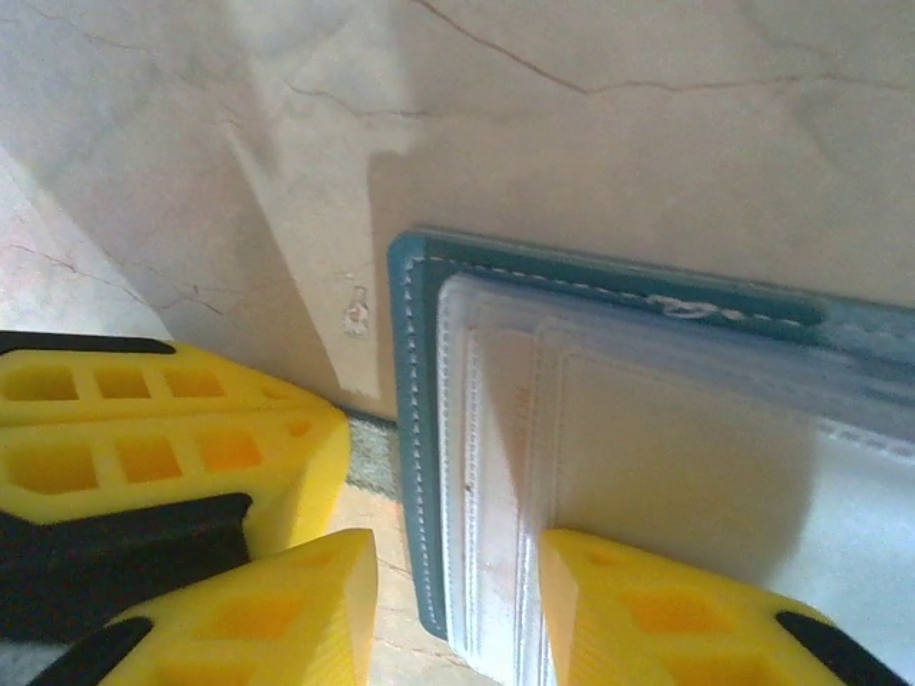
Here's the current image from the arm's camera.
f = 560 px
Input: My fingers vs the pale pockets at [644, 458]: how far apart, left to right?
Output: 2.5cm right
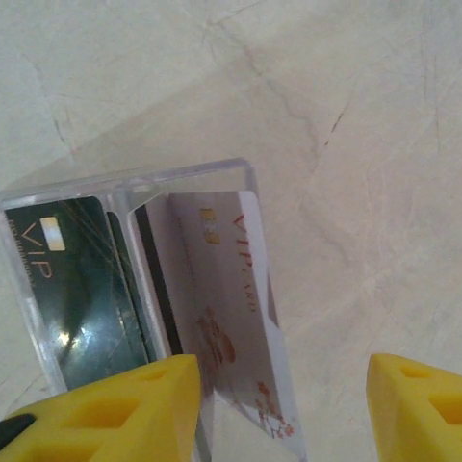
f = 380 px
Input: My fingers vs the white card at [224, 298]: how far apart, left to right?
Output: 1.9cm left
